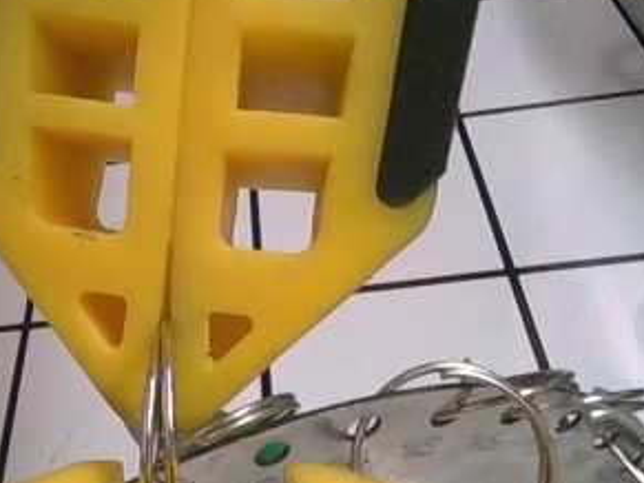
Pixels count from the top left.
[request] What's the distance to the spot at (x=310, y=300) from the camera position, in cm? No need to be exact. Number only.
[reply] 9
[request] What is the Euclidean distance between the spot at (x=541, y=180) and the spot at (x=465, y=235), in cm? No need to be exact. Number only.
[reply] 5
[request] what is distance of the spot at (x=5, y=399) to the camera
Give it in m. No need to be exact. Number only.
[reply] 0.34
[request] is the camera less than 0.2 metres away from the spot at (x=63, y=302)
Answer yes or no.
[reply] Yes
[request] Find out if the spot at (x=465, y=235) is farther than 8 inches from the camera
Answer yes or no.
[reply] Yes
